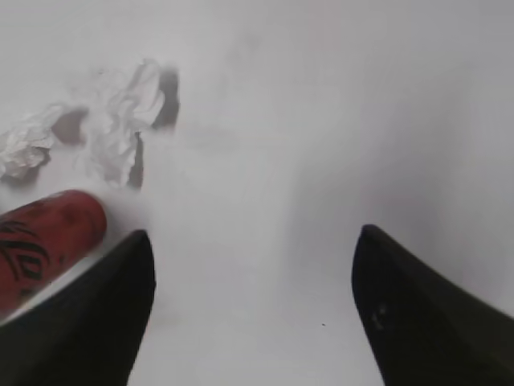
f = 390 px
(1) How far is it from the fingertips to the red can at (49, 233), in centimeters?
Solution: 18.4 centimeters.
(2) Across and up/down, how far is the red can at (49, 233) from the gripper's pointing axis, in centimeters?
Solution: 12.7 centimeters to the left, then 6.2 centimeters down.
